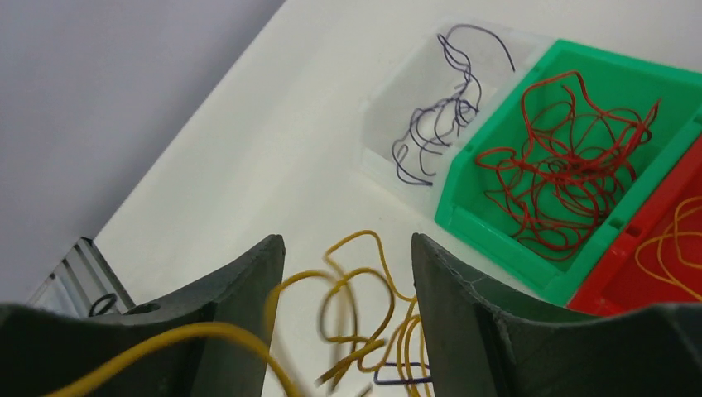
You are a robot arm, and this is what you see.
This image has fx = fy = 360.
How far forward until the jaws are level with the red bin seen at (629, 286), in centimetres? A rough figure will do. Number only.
3
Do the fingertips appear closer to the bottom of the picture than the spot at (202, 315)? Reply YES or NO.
NO.
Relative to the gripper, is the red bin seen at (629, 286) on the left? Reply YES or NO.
NO.
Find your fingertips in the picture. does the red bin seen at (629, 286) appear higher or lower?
Lower.
